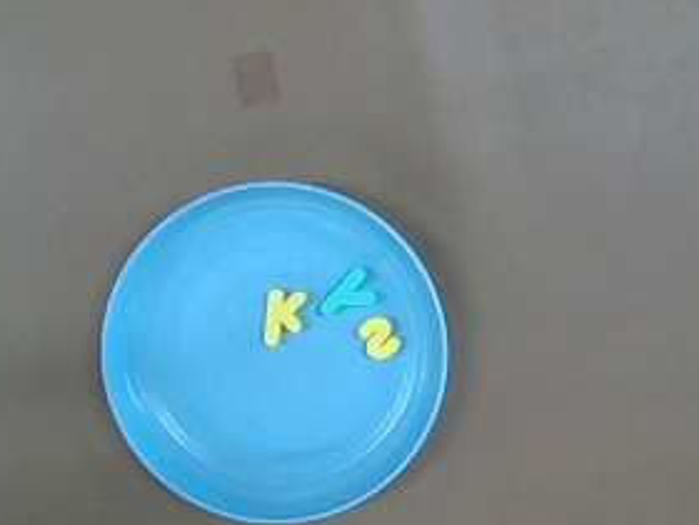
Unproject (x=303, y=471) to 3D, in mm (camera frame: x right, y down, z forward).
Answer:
(-27, 123, 579)

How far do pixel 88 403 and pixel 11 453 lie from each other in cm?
5.6

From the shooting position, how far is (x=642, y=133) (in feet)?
1.846

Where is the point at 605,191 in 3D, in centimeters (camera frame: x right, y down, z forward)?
(15.2, -4.2, 56.7)

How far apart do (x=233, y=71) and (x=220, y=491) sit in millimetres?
245

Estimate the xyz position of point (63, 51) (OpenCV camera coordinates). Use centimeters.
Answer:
(-16.5, -12.3, 57.1)

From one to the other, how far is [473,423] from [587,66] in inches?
8.80

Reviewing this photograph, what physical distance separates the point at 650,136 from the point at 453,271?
142 mm

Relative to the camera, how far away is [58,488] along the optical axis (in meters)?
0.595

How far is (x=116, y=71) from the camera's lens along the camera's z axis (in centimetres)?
57.1

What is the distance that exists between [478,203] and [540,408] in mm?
129

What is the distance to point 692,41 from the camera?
557 millimetres

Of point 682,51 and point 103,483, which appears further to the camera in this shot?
point 103,483

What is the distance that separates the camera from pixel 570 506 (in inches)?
23.02

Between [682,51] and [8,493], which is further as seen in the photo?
[8,493]

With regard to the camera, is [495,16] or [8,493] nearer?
[495,16]

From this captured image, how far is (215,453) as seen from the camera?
580 mm

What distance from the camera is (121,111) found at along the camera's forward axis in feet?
1.879

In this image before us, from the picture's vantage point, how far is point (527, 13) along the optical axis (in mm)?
559

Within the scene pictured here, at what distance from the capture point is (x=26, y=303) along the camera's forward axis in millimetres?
585

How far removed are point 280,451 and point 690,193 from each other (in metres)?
0.288
